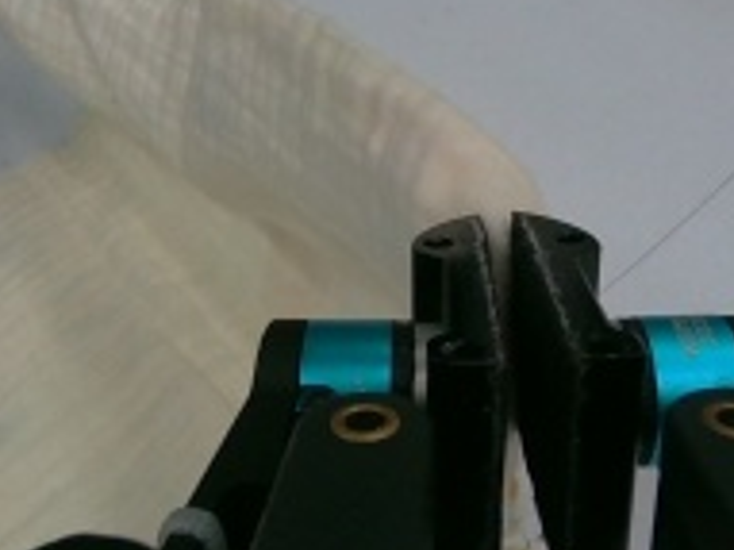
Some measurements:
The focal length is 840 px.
please estimate depth for the spot at (278, 278)
Answer: It's about 27.6 cm away.
I'm trying to figure out how much farther back the spot at (682, 71) is than the spot at (666, 301). Any idea?
Answer: Looks like 5.5 cm.
Give me the depth of the spot at (5, 398).
Answer: Somewhere near 27.6 cm.
